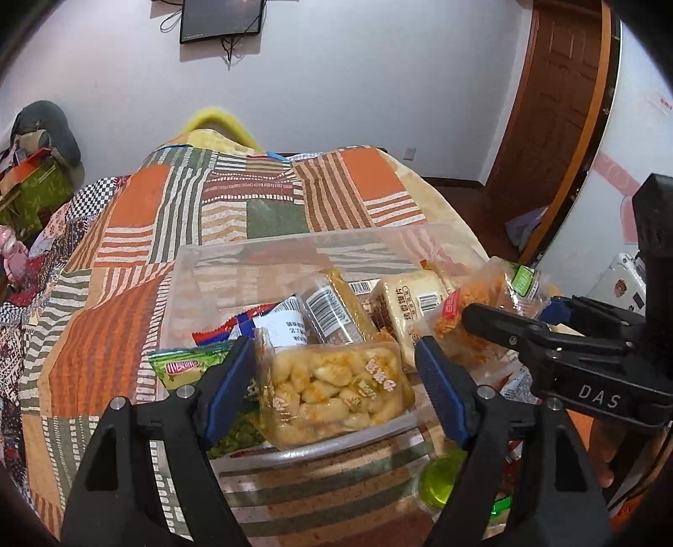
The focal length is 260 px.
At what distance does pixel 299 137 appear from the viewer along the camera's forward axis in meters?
1.333

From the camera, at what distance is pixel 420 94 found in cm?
130.7

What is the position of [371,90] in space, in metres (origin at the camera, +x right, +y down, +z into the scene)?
(0.200, -1.058, 1.232)

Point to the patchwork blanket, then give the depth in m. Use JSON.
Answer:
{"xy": [125, 294], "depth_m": 0.236}

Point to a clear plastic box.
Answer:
(294, 248)

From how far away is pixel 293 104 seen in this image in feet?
3.865

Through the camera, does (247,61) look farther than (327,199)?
Yes

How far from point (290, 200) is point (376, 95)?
124.9cm

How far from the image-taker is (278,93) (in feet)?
3.614

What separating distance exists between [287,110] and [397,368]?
1.445m

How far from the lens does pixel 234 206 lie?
417mm

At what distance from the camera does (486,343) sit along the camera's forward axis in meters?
0.137

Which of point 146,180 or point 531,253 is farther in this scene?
point 531,253

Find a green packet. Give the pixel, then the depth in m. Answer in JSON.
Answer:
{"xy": [184, 366], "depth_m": 0.100}

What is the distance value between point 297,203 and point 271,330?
1.177ft

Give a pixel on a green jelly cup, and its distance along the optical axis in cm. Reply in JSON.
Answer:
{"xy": [437, 483], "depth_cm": 11.6}

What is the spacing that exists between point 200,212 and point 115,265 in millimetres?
186

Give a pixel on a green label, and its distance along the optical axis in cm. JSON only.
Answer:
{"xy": [523, 280], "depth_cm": 12.5}

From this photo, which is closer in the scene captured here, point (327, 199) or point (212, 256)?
point (212, 256)

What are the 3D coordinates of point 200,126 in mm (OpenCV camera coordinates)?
(-726, -770, 1073)

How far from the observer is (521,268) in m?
0.129

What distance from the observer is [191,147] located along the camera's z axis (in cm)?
53.3
